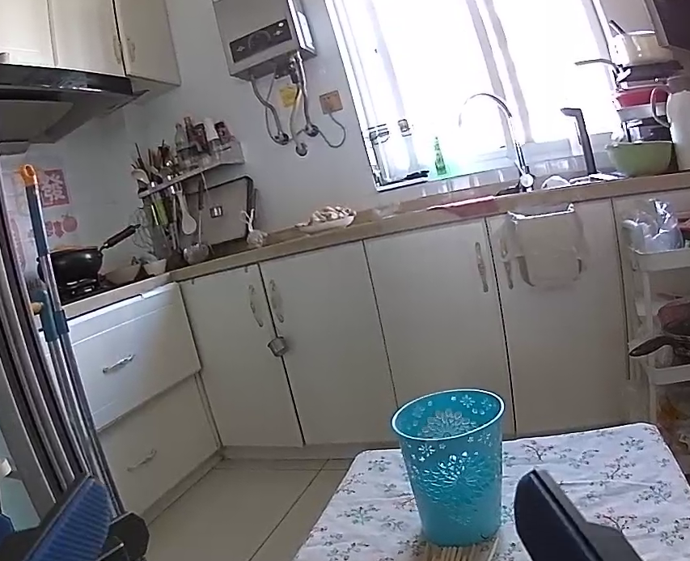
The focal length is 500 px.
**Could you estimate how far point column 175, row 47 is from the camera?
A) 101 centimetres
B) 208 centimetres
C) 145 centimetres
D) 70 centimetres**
B

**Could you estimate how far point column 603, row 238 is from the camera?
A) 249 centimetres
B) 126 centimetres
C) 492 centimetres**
B

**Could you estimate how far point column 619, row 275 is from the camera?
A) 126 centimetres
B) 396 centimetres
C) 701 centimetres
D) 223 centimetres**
A

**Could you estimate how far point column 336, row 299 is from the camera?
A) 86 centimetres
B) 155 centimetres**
B

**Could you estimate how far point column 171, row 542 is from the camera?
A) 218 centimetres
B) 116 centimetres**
B

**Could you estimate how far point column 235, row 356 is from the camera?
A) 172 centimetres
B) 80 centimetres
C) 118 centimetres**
A

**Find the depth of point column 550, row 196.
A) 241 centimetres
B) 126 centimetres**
B

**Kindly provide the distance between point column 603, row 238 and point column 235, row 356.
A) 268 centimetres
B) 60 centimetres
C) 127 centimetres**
C

